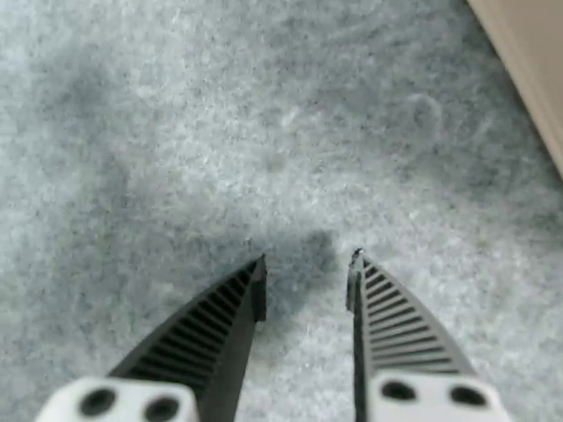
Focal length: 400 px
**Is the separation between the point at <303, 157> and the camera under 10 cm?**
No.

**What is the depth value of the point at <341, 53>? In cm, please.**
14.0 cm.

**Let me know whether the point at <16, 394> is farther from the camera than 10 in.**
No.

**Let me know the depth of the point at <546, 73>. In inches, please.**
4.9 in.

